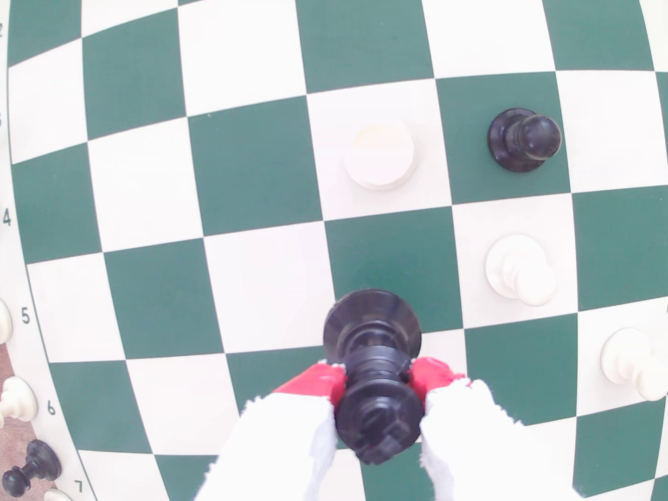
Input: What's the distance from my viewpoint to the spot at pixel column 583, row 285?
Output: 16.2 cm
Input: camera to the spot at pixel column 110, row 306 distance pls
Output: 17.7 cm
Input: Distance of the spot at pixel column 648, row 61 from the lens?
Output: 14.7 cm
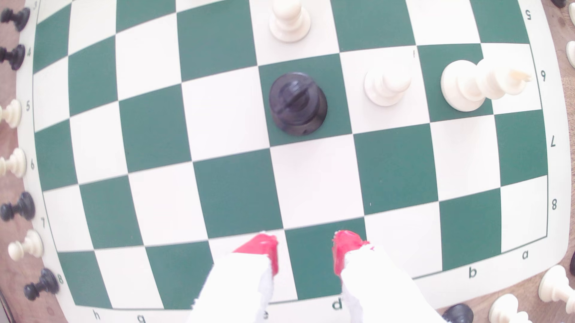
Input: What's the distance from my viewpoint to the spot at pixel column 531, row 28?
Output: 15.3 cm
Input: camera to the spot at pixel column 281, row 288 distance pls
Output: 17.0 cm
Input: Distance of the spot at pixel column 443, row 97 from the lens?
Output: 15.9 cm
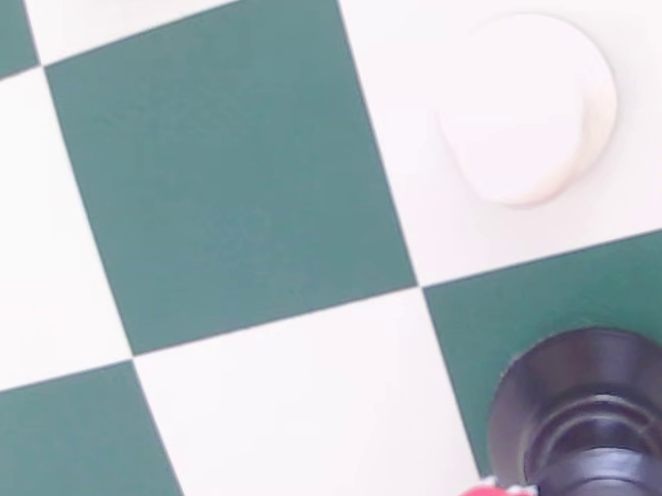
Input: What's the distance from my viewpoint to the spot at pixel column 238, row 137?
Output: 14.3 cm
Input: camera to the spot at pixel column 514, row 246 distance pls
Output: 14.0 cm
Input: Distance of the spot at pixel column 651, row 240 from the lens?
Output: 13.7 cm
